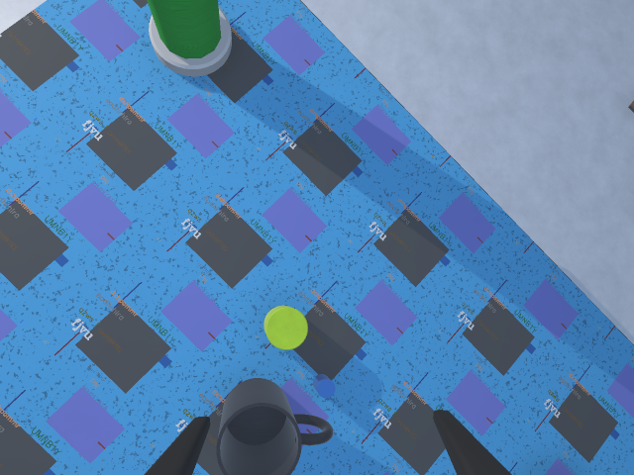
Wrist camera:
From the lens, the cylinder located at (285,328) is about 17.3in away.
Between pixel (406,160) and pixel (487,118), the one more in the foreground is pixel (406,160).
The mug located at (264,430) sits 18.5in from the camera.
